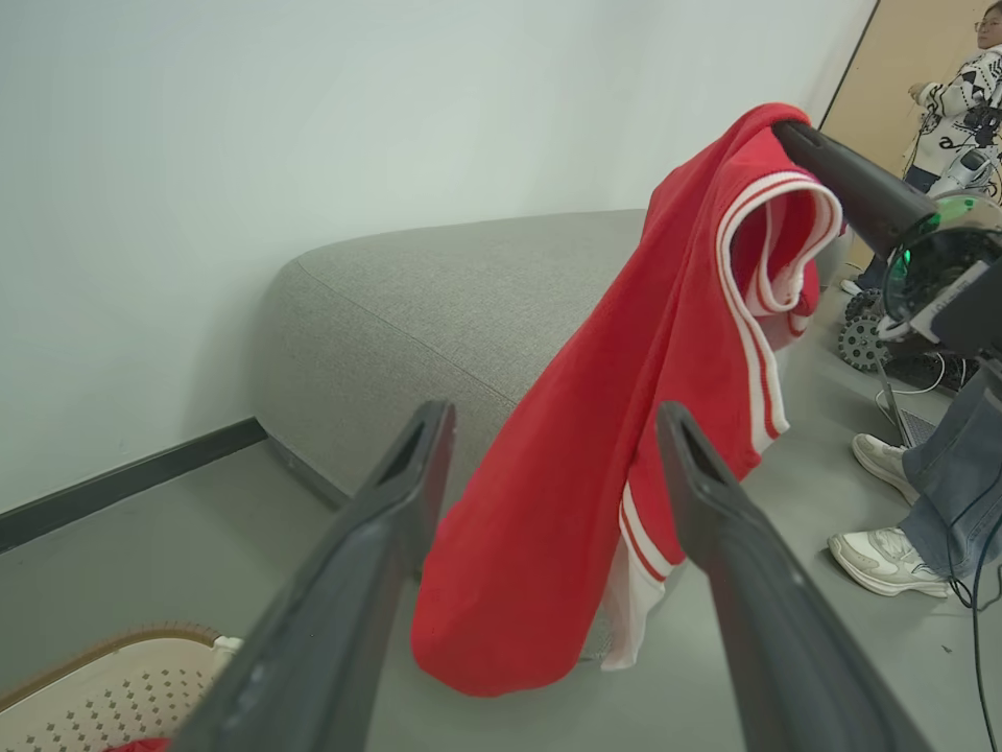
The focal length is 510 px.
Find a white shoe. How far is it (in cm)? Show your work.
Pixel: (878, 557)
Endpoints: (889, 595), (890, 529)
Apparent span = √((890 - 889)² + (595 - 529)²) = 66 px
Physical span ≈ 11.3 cm
Distance = focal length · physical span / apparent span = 510 · 11.3 / 66 = 87.3 cm
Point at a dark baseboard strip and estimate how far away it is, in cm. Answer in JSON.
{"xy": [145, 473], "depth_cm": 61.7}
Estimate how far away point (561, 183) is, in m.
1.073
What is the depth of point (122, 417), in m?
0.567
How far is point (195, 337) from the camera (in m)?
0.595
